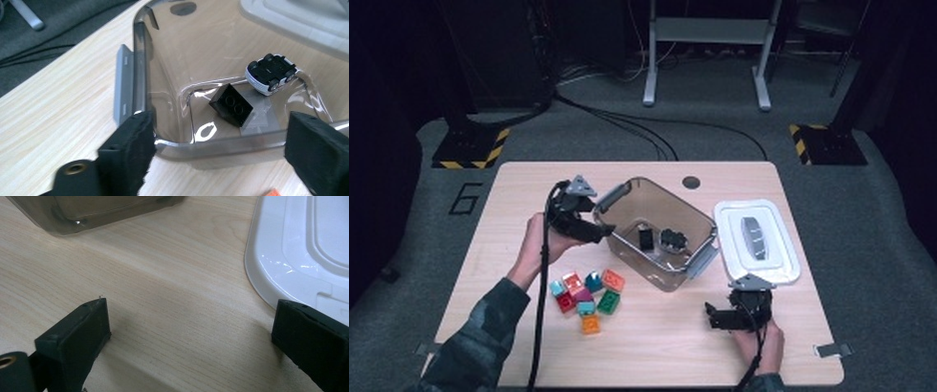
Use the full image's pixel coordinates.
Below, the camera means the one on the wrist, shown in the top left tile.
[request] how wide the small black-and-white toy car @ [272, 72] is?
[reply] 4.3 cm.
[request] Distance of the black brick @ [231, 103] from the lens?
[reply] 25.8 cm.
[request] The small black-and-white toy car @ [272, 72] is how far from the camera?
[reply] 25.8 cm.
